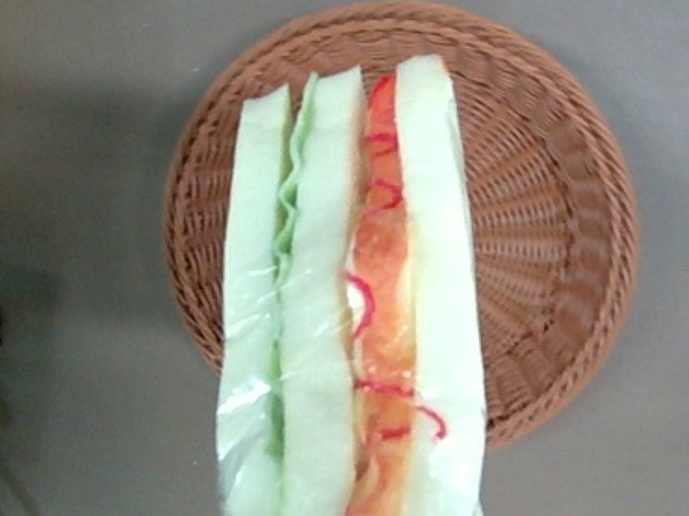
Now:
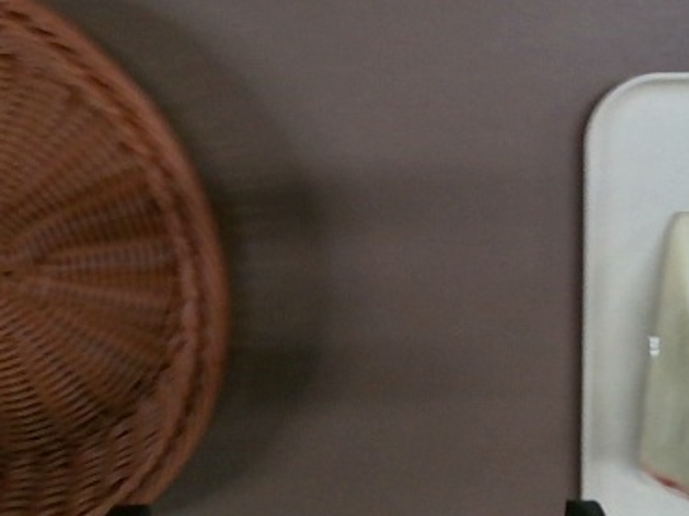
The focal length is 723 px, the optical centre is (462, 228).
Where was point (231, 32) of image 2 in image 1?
[646, 101]
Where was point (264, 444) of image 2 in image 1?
[572, 406]
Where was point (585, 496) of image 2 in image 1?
out of view
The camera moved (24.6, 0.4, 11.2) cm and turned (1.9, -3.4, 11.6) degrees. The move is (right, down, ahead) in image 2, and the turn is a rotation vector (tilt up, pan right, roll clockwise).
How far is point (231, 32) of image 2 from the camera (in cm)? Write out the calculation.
Same point in image 1: (646, 101)
Lens distortion: small
With the camera's turn undone = (646, 101) rotated by (-1.9, 3.4, -11.6) degrees = (663, 85)
Parallax in x = 663 − 231 = 432 px
Pixels from centre = 663 − 462 = 201 px
Depth = (focal length × move right − pixels from centre × move ahead) / parallax = (723 × 24.6 − 201 × 11.2) / 432 = (17785.8 − 2251.2) / 432 = 15534.6 / 432 = 36.0 cm
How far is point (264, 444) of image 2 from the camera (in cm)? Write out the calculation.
Same point in image 1: (572, 406)
Lens distortion: small
With the camera's turn undone = (572, 406) rotated by (-1.9, 3.4, -11.6) degrees = (654, 403)
Parallax in x = 654 − 264 = 390 px
Pixels from centre = 654 − 462 = 192 px
Depth = (focal length × move right − pixels from centre × move ahead) / parallax = (723 × 24.6 − 192 × 11.2) / 390 = (17785.8 − 2150.4) / 390 = 15635.4 / 390 = 40.1 cm
